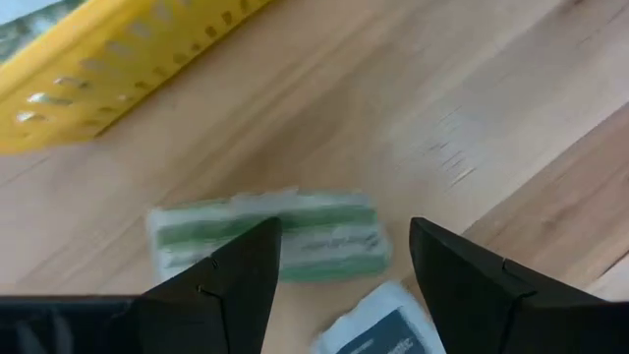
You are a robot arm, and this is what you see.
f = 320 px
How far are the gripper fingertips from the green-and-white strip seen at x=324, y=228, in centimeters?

0.8

